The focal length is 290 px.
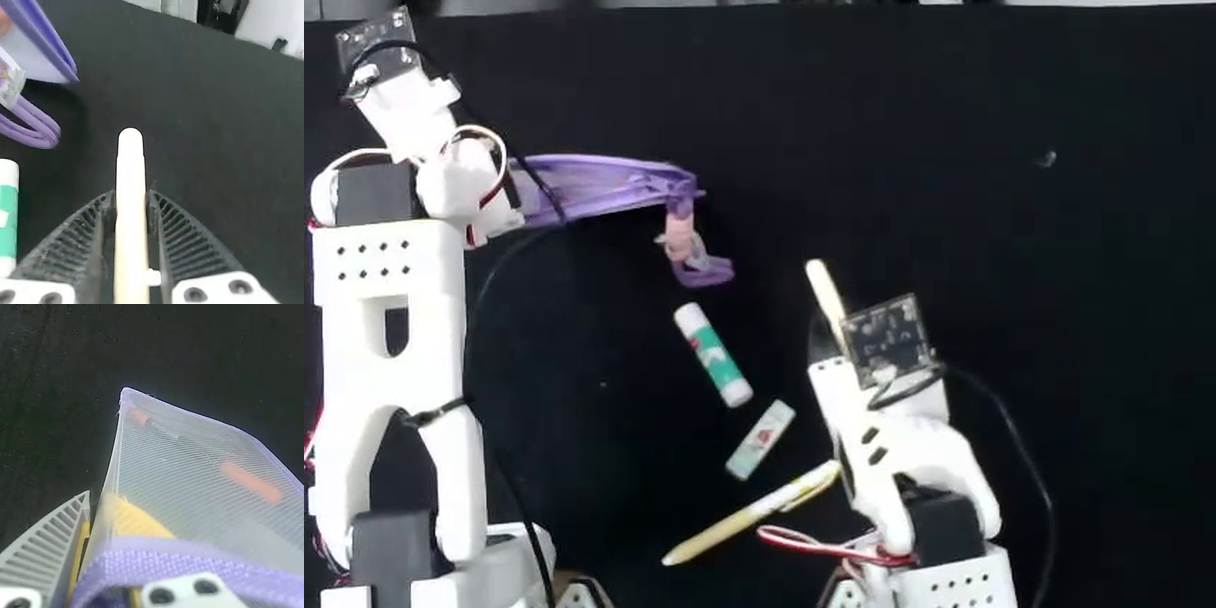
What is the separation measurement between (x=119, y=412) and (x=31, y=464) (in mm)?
87

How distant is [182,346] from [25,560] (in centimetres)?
24.0

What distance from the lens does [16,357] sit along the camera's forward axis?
0.776 feet

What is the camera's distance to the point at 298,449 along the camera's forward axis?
299 mm

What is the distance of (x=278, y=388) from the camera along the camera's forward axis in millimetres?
295

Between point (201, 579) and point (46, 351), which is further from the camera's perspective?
point (46, 351)

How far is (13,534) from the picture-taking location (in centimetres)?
23.4

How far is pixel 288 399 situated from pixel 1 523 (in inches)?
11.39

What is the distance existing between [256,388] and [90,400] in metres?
0.16

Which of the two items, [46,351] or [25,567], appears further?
[46,351]

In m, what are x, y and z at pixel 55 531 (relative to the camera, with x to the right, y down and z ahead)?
(-0.034, 0.027, 0.100)

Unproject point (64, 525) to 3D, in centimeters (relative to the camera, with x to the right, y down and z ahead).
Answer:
(-3.2, 2.6, 10.5)

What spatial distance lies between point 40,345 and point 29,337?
0.46 inches

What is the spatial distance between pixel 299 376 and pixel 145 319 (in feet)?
0.54

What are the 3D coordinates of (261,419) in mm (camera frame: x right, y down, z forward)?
(105, -36, 290)

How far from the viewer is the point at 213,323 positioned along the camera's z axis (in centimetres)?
28.0

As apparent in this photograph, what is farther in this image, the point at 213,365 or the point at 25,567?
the point at 213,365

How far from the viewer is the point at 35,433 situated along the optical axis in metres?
0.24

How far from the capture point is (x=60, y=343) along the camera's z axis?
245 mm

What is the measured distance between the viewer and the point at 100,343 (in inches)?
9.98

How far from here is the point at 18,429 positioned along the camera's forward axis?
23.6 centimetres
